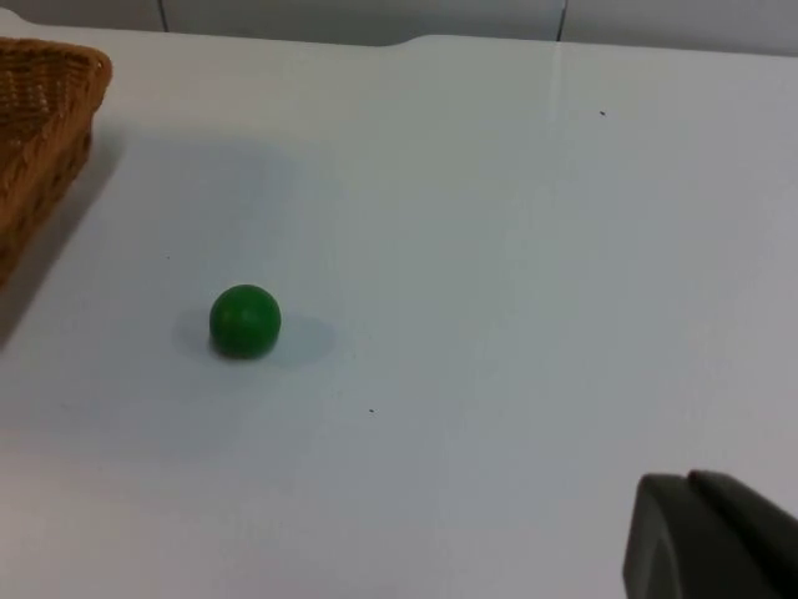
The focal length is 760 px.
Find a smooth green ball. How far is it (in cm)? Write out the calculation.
Position in the image: (245, 315)
Edge pixels: (245, 285), (245, 357)
Apparent size = 357 - 285 = 72 px
True size ≈ 4.4 cm
Distance from the camera = focal length × true size / apparent size = 760 × 4.4 / 72 = 46.4 cm
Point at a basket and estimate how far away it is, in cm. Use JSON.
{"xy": [54, 84], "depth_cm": 56.6}
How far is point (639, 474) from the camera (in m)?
0.431
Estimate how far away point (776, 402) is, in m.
0.466
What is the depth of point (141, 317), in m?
0.499
